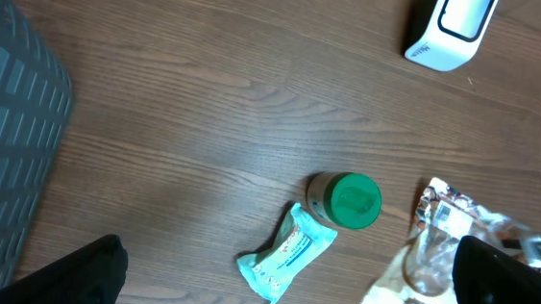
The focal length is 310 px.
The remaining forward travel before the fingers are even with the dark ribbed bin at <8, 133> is 15.1 centimeters.
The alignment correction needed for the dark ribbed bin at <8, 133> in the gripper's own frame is 21.3 centimeters left and 2.8 centimeters down.
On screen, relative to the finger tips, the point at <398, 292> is lower.
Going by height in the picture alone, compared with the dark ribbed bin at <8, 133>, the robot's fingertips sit lower.
